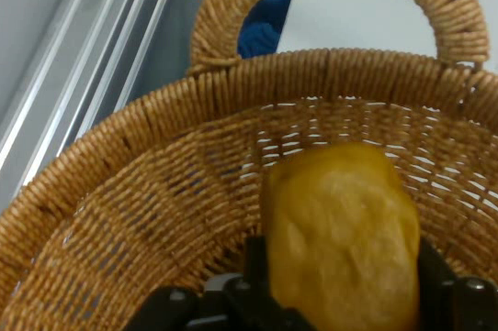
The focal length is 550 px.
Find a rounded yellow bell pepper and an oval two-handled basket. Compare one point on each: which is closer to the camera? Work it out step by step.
Rounded yellow bell pepper: at (345, 237), depth ~ 15.1 cm
Oval two-handled basket: at (134, 174), depth ~ 23.5 cm
Comparison: 15.1 < 23.5
Closer to the camera: rounded yellow bell pepper
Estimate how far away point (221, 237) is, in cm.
25.9
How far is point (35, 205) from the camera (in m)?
0.214
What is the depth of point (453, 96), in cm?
20.7
